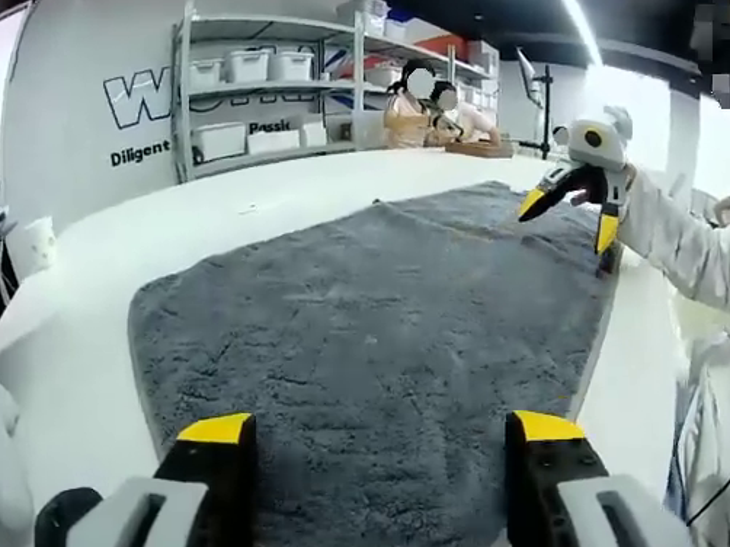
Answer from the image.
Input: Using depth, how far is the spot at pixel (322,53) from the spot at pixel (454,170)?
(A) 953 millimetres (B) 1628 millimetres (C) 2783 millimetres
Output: C
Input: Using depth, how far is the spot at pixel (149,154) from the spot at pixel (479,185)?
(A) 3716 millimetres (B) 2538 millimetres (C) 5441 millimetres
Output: B
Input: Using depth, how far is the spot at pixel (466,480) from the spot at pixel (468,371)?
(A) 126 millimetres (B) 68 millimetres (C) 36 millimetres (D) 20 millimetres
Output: B
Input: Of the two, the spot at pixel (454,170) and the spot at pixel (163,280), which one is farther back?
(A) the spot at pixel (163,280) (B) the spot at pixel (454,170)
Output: B
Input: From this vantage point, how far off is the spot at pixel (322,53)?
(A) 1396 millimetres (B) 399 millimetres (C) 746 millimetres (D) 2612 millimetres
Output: D
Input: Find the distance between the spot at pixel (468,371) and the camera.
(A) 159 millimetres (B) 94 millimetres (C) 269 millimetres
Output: A
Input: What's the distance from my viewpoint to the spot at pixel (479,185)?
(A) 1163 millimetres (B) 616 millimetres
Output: B
